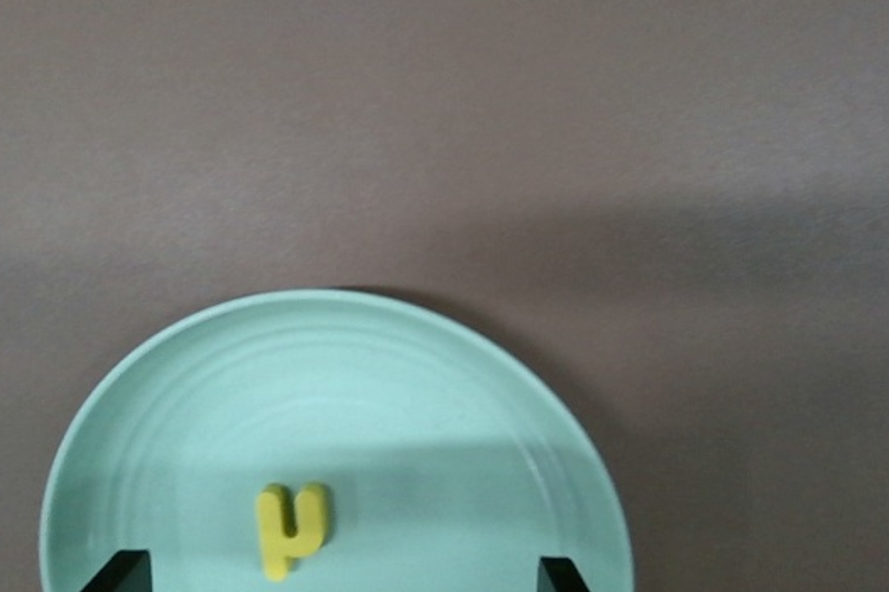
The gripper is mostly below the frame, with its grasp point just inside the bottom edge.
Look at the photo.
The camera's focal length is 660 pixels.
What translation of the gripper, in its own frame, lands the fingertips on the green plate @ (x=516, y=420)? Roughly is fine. 5 centimetres right, 3 centimetres up, 6 centimetres forward
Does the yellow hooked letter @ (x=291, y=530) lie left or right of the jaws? Left
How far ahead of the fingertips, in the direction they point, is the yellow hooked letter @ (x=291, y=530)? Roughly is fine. 7 centimetres
